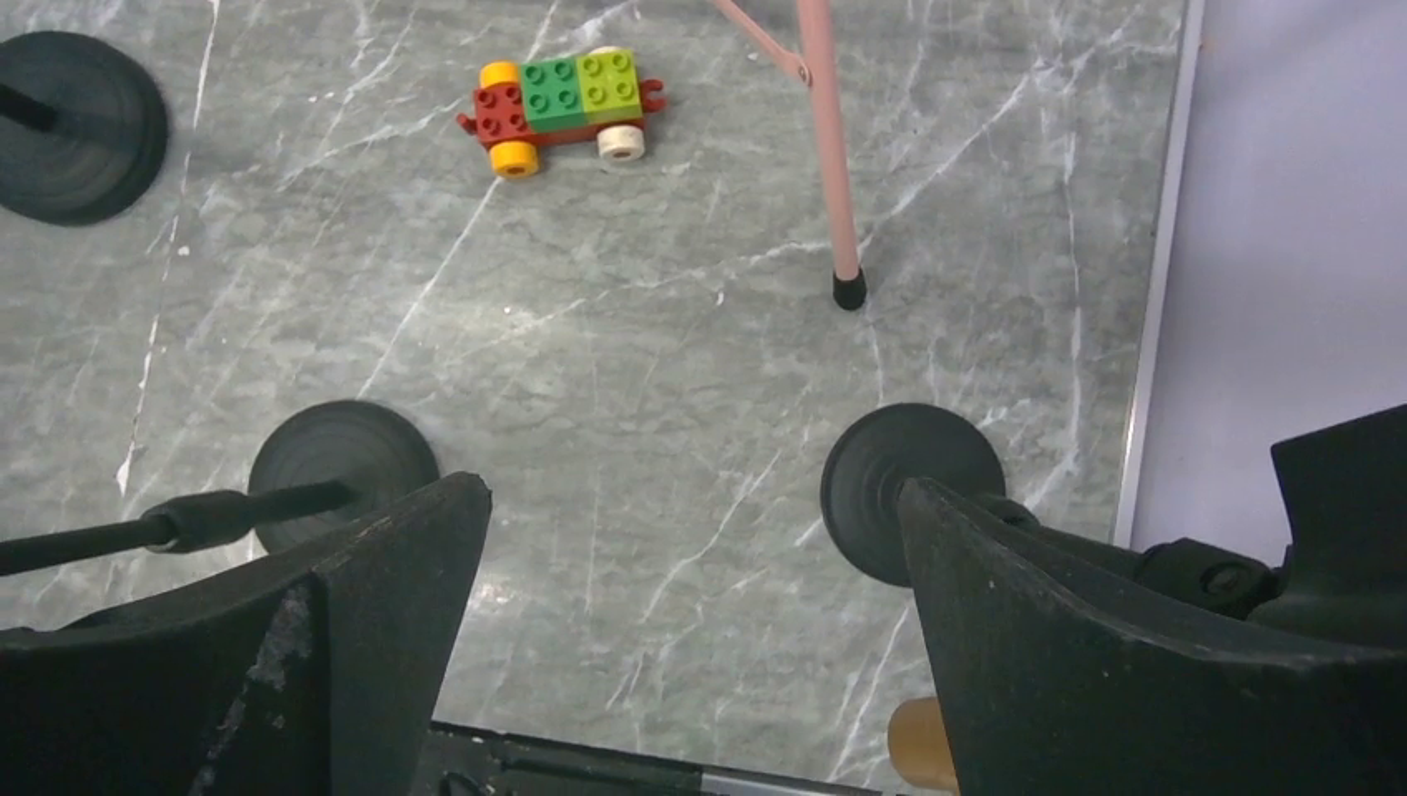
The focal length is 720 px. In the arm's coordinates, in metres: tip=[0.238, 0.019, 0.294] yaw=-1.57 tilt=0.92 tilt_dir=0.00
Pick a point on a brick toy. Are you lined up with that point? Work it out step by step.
Brick toy: pixel (564, 100)
Spot straight below the gripper: (710, 447)
Offset right in the picture ≈ -0.080 m
Offset up in the picture ≈ 0.193 m
Picture right, in the arm's axes = (cos(yaw), sin(yaw)) = (cos(-1.57), sin(-1.57)) = (0.001, -1.000)
Picture up, in the arm's axes = (-sin(yaw), cos(yaw)) = (1.000, 0.001)
Move = offset right · picture right + offset up · picture up = -0.080 · (0.001, -1.000) + 0.193 · (1.000, 0.001) = (0.193, 0.080) m
Target = tip + move = (0.238, 0.019) + (0.193, 0.080) = (0.431, 0.099) m
Length of the move = √(0.193² + 0.080²) = 0.209 m
Lined up (within 0.02 m)? 0.209 ≥ 0.02, so no
